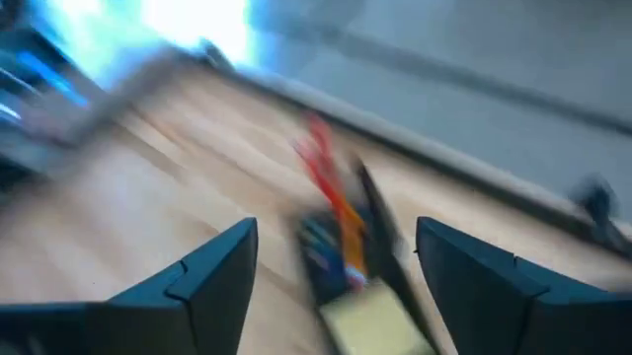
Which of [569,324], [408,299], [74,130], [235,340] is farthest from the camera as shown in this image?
[74,130]

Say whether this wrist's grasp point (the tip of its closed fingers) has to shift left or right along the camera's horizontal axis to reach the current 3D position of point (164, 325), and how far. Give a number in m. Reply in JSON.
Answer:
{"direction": "left", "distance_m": 0.033}

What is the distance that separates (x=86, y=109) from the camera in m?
0.553

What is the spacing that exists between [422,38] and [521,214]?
60.97 inches

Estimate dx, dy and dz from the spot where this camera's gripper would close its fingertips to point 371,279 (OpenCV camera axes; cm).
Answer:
(5.2, 9.4, 24.3)

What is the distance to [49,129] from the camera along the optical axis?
53.8 centimetres

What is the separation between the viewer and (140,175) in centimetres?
46.7

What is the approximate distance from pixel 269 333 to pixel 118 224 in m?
0.254

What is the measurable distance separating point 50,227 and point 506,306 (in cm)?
55.5

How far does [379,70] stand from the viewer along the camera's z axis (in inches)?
65.48

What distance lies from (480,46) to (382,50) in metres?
0.481

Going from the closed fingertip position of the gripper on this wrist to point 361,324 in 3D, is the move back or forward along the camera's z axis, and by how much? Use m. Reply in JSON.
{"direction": "forward", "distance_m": 0.224}

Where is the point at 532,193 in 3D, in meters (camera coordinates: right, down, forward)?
(0.260, 0.020, 0.382)

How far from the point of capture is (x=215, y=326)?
0.226ft

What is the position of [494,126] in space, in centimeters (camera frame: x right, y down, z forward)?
(77.9, -21.7, 139.2)

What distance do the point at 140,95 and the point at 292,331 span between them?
0.466 meters

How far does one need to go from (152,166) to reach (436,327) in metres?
0.426

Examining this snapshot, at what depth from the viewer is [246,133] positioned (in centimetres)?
48.0

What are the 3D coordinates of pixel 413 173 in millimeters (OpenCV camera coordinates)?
(128, -5, 419)

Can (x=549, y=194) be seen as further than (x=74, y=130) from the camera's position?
No

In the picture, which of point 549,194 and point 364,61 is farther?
point 364,61

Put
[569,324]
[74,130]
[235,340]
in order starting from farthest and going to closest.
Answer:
[74,130] > [235,340] > [569,324]

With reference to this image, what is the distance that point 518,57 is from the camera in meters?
1.545

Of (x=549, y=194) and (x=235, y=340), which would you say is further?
(x=549, y=194)

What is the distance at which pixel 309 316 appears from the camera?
345 mm

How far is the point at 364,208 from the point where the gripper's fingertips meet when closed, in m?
0.291

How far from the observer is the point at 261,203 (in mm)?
419
